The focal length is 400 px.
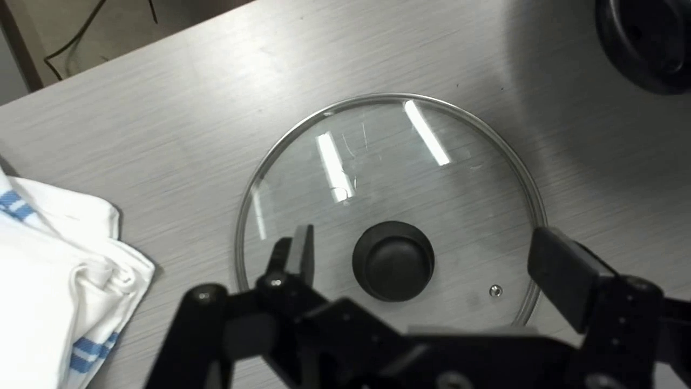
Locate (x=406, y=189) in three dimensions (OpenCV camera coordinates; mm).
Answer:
(48, -5, 317)

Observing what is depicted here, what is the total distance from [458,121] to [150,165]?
0.246 m

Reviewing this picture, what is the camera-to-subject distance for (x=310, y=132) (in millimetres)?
313

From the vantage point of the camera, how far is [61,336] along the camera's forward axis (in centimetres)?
28.4

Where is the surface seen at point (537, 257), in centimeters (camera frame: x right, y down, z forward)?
(7.4, 2.4, 15.4)

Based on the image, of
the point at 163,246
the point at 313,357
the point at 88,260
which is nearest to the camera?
the point at 313,357

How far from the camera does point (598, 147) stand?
0.312 meters

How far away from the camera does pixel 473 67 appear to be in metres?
0.307

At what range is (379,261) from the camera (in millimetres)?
268

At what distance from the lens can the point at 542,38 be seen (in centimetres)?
30.5

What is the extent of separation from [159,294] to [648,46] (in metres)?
0.368

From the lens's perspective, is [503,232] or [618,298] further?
[503,232]

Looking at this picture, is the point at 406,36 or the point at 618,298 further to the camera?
the point at 406,36

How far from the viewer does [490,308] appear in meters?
0.327

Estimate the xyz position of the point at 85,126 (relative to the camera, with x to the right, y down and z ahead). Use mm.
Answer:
(-206, -54, 313)

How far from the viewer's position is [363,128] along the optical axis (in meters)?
0.312

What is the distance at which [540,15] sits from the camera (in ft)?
0.997

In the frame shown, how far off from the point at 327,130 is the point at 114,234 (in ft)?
0.619

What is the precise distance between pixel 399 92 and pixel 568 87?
131mm

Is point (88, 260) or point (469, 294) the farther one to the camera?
point (469, 294)

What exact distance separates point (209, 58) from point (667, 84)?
294 millimetres

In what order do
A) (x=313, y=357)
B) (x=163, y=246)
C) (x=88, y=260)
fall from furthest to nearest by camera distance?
(x=163, y=246)
(x=88, y=260)
(x=313, y=357)

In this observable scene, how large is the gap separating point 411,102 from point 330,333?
250 mm
